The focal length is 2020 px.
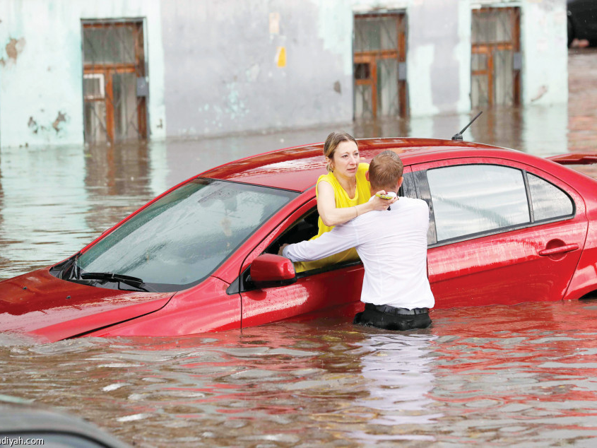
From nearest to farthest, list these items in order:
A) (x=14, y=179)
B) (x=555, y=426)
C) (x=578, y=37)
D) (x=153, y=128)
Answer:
1. (x=555, y=426)
2. (x=14, y=179)
3. (x=153, y=128)
4. (x=578, y=37)

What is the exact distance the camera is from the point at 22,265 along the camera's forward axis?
1623 centimetres

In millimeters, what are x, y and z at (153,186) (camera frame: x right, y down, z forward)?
(-1870, -479, 26074)

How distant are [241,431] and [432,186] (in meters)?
3.49

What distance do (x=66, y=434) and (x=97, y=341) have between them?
5.00 m

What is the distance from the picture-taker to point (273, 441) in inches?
303

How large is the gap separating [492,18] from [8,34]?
47.6 feet

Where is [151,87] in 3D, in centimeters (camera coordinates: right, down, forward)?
(-282, -261, 3880)

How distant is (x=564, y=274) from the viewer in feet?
37.6

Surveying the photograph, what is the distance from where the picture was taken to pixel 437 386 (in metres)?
9.16

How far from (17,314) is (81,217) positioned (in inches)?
459

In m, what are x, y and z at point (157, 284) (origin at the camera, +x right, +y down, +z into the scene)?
(-0.69, 0.30, 9.91)

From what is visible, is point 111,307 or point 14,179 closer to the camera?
point 111,307

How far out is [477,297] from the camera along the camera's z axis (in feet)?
36.5

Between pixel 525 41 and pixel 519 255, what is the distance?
118 ft

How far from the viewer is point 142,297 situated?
962 cm

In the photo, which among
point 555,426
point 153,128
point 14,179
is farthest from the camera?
point 153,128

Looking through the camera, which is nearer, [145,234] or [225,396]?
[225,396]

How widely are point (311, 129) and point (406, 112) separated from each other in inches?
145

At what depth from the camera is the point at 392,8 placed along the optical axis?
4368 cm

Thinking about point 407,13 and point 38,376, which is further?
point 407,13

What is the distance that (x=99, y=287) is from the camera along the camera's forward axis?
10077 millimetres

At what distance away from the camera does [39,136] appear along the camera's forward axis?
3715 centimetres
